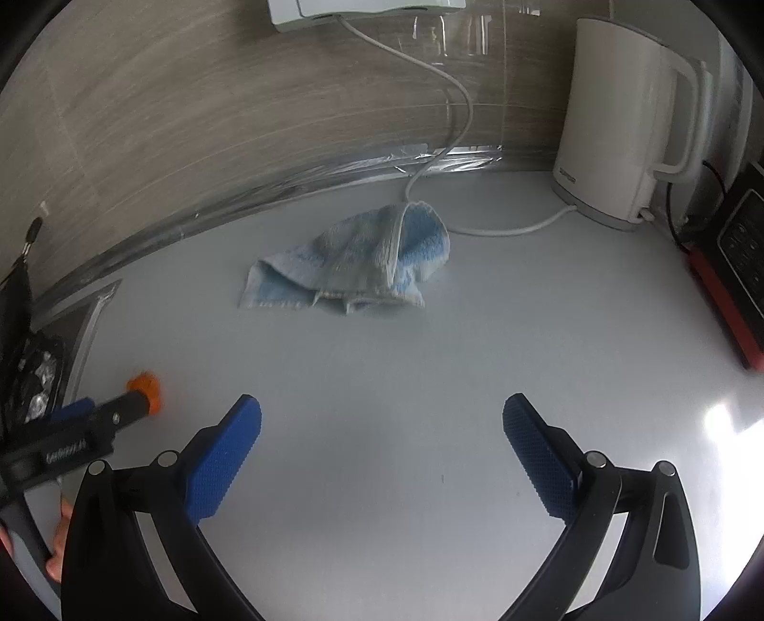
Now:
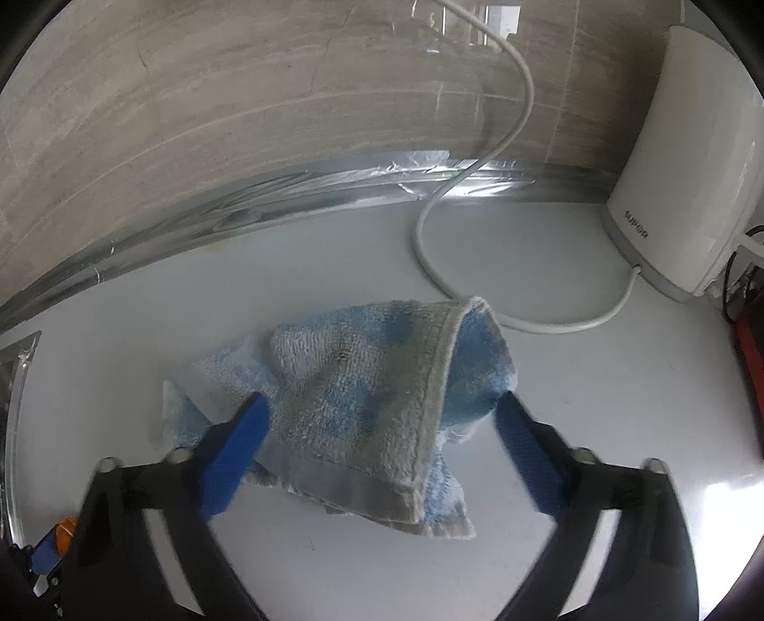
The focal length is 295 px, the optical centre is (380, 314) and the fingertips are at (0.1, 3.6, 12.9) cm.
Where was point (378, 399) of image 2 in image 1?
[374, 244]
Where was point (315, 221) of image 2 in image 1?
[342, 191]
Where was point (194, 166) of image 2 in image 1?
[263, 158]
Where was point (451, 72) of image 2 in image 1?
[423, 92]
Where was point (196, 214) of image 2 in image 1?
[265, 189]
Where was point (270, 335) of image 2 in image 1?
[319, 237]
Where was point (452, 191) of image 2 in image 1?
[432, 168]
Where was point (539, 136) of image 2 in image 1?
[492, 126]
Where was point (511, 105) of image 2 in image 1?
[466, 108]
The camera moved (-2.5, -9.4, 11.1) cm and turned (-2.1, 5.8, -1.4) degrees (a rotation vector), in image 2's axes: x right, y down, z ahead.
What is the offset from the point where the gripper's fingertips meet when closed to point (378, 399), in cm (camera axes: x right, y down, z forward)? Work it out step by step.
Match in image 1: (374, 244)
Lens distortion: small
With the camera's turn undone = (374, 244) rotated by (2.1, -5.8, 1.4) degrees = (346, 231)
Parallax in y = 231 - 399 = -168 px
Pixels from centre = 231 - 314 = -83 px
Depth = (focal length * move down - pixels from centre * move ahead) / parallax = (295 * (-9.4) - (-83) * 11.1) / (-168) = (-2773 - (-921.3)) / (-168) = -1851.7 / (-168) = 11.0 cm
Right of the camera = (x - centre x) * depth / focal length = (378 - 380) * 11.0 / 295 = -0.1 cm
Down from the camera = (y - centre y) * depth / focal length = (399 - 314) * 11.0 / 295 = 3.2 cm
From the fingertips = (right, down, depth) - fingertips = (-0.1, 3.2, 11.0) - (0.1, 3.6, 12.9) = (-0.2, -0.4, -1.9) cm
If I closed now, would that point be between the fingertips? yes
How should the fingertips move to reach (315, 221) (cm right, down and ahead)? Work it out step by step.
Match in image 1: (342, 191)
Lens distortion: too large to triangulate
Depth: about 22.0 cm
Right of the camera: about -5.1 cm
Down from the camera: about -7.3 cm
From the fingertips = (right, down, depth) - fingertips = (-5.1, -7.3, 22.0) - (0.1, 3.6, 12.9) = (-5.2, -10.9, 9.1) cm
If I closed now, would that point be between the fingertips? no
